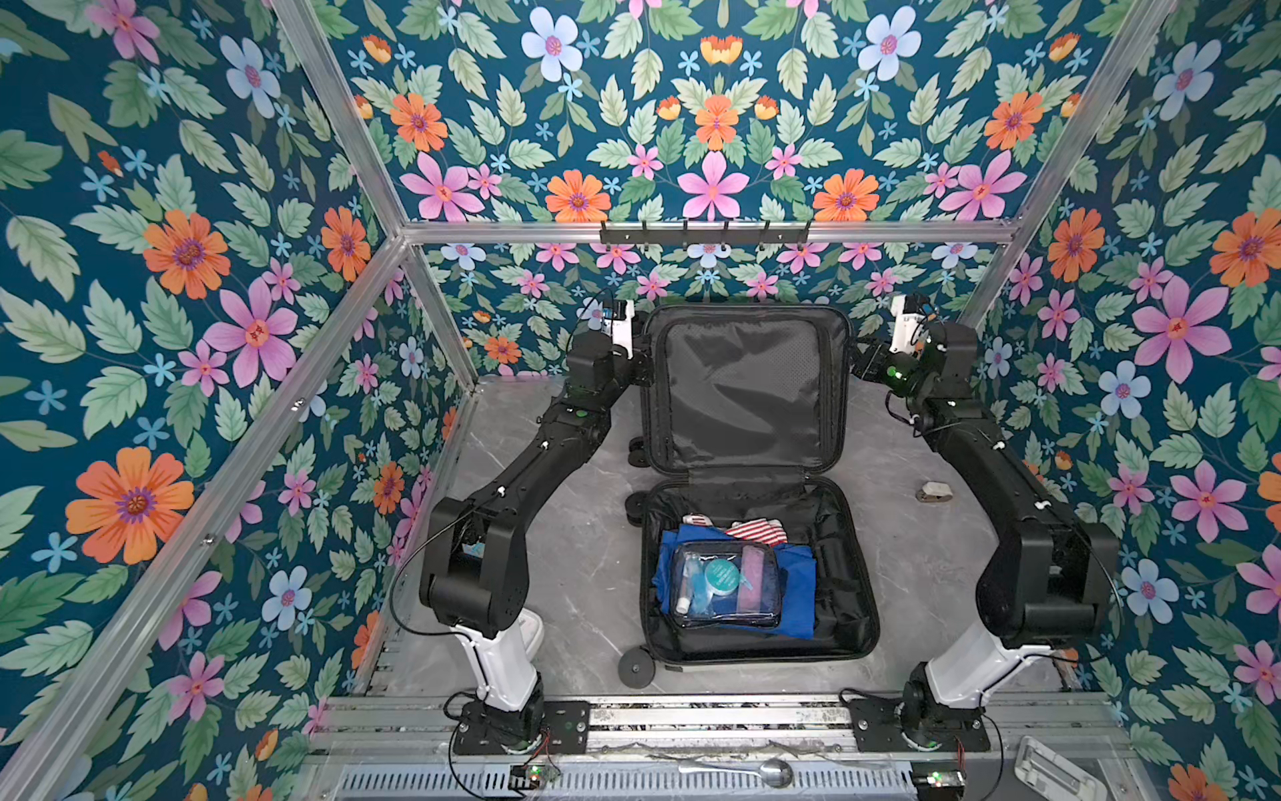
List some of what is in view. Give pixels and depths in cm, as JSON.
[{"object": "small grey white object", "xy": [927, 492], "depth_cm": 99.0}, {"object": "black hook rail", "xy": [643, 235], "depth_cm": 93.1}]
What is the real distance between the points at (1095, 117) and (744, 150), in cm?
55.7
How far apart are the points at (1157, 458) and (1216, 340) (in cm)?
17.6
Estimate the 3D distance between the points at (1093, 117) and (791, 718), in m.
1.07
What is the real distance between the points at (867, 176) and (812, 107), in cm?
16.5
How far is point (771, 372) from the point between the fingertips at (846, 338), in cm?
14.1
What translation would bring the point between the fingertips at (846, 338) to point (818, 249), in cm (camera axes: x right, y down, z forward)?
-0.7, -20.8, 14.6
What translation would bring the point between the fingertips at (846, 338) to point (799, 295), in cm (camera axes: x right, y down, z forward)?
-2.3, -13.7, 23.5
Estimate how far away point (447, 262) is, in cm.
100.7
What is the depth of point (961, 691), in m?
0.60
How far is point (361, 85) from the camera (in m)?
0.77
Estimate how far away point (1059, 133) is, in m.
0.82
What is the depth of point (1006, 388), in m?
1.01
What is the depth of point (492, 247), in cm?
98.1
